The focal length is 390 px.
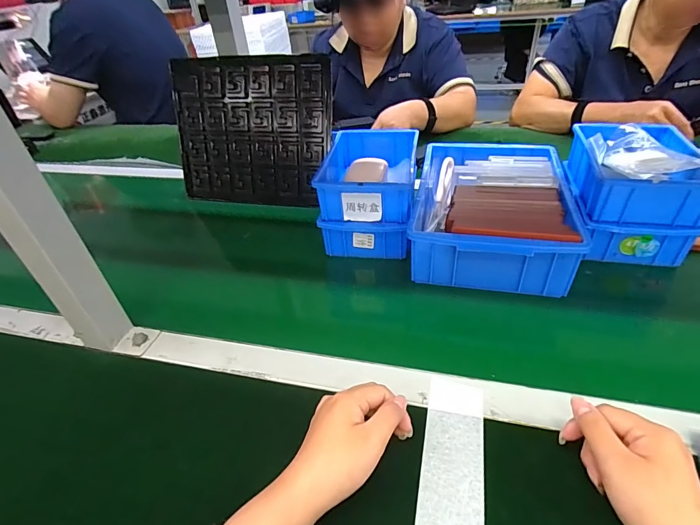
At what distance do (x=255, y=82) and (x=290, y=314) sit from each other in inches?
22.28

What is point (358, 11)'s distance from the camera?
883 mm

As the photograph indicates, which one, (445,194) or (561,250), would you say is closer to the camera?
(561,250)

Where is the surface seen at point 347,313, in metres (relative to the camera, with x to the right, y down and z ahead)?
(-0.005, 0.087, 0.671)

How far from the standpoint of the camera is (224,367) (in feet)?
1.426

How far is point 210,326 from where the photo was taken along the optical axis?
109.5 centimetres

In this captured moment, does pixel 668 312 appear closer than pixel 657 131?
Yes

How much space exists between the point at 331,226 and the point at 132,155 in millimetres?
756

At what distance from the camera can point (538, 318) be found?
53.4 cm

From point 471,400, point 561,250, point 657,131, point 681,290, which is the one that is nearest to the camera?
point 471,400

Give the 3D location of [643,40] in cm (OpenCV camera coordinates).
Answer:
(65.6, -49.6, 86.9)

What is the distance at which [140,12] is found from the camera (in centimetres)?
123.7

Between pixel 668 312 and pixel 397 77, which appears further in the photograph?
pixel 397 77

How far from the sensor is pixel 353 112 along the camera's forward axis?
1038 mm

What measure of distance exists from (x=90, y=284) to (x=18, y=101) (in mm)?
1479

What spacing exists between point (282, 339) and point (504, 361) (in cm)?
59.9

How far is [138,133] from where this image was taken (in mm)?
1167

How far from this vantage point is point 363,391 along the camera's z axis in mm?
329

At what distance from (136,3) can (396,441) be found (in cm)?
150.4

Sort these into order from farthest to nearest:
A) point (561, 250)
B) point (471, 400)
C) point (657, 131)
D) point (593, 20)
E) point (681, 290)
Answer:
point (593, 20) > point (657, 131) > point (681, 290) > point (561, 250) > point (471, 400)

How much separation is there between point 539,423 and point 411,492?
0.439 feet

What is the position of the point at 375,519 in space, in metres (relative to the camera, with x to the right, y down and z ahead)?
(0.019, 0.198, 0.300)

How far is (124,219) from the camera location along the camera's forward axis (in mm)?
1741
